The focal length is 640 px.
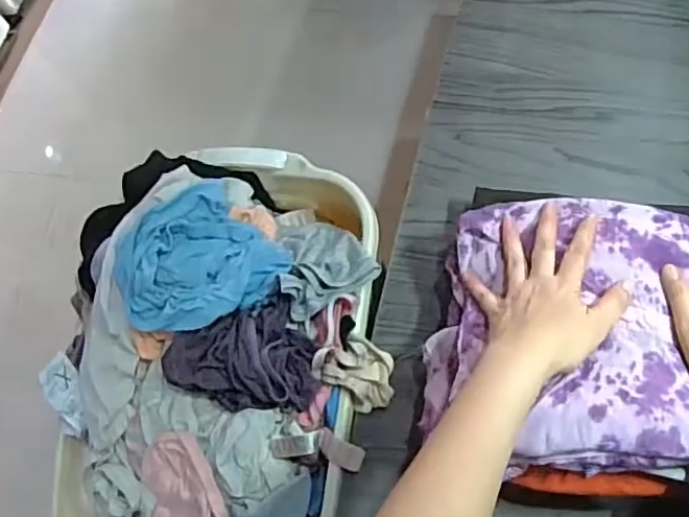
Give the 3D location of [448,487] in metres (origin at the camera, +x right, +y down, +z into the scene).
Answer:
(0.055, 0.131, 0.349)

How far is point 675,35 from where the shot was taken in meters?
0.662

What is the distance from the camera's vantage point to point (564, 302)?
0.484 meters

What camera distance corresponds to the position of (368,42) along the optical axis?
1.599m

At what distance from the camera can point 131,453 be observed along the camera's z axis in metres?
0.637

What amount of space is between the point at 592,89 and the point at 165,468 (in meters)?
0.619

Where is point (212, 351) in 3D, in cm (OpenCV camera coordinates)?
(-13.2, 8.8, 62.1)

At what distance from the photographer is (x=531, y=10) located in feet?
2.327

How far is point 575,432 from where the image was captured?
447 millimetres

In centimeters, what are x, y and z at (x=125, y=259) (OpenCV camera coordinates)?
(-23.6, -0.1, 65.7)

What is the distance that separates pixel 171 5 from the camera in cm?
181.6

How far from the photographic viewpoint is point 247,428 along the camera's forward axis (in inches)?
24.47

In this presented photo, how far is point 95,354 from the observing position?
66.8 centimetres
